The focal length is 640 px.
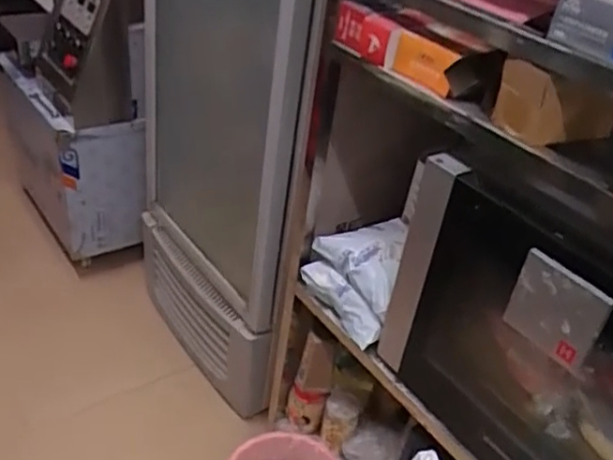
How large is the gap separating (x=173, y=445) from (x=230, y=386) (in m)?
0.494

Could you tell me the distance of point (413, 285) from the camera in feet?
3.618

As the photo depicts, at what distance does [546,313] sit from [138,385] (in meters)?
1.704

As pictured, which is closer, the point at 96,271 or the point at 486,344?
the point at 486,344

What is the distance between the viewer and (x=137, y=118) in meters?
1.976

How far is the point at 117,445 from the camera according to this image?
7.455 ft

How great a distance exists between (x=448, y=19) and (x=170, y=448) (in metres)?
1.782

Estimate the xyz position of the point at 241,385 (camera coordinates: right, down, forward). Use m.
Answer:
(-0.186, 0.445, 1.812)

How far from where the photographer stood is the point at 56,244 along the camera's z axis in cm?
216.0

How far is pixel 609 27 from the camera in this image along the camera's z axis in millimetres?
734

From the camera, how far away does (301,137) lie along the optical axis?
1.474m

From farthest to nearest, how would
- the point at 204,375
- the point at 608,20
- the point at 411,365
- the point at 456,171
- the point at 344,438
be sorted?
the point at 204,375 > the point at 344,438 > the point at 411,365 > the point at 456,171 > the point at 608,20

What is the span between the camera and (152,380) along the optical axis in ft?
7.123

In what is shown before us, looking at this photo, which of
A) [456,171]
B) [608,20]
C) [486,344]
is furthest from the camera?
[486,344]

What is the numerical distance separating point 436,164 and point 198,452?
1.529 meters

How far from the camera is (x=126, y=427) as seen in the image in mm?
2255

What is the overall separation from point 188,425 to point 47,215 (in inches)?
33.65

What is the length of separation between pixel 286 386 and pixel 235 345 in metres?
0.201

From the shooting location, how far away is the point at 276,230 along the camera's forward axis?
63.04 inches

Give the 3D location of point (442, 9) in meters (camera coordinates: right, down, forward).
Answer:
(0.197, -0.318, 0.941)

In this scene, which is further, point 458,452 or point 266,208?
point 266,208

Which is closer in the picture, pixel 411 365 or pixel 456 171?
pixel 456 171

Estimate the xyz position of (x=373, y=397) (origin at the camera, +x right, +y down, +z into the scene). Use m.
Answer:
(0.162, 0.407, 1.543)
